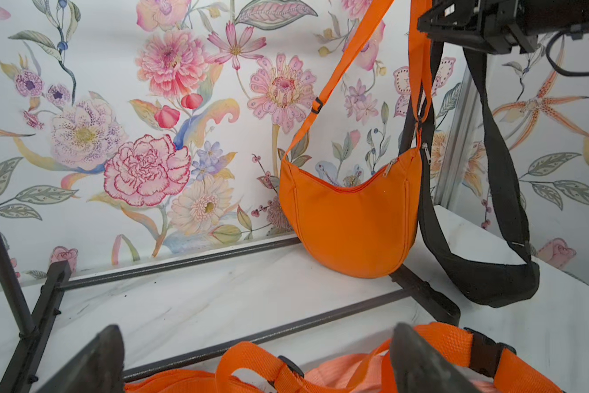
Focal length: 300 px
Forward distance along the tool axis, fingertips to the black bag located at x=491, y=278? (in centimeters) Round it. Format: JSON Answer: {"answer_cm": 23}
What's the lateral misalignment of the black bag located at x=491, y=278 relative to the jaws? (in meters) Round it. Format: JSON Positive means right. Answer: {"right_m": 0.30}
